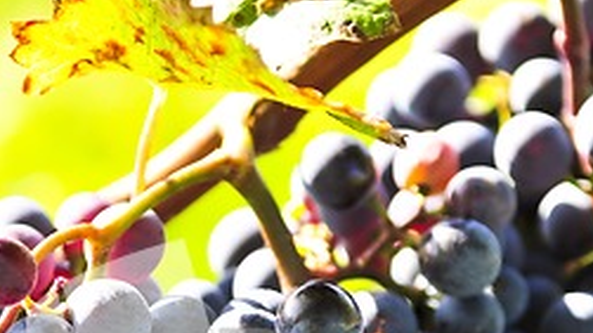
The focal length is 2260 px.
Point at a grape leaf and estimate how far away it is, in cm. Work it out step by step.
Location: (164, 34)
Endpoints: (12, 24), (400, 138)
Apparent span = sqrt((400 - 12)^2 + (138 - 24)^2) = 404 px
True span ≈ 5.7 cm
Depth = focal length * true span / apparent span = 2260 * 5.7 / 404 = 31.9 cm
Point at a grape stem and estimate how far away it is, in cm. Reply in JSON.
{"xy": [572, 38], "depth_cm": 37.2}
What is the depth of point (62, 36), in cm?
32.2
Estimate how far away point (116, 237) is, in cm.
32.8
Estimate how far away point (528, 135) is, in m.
0.368
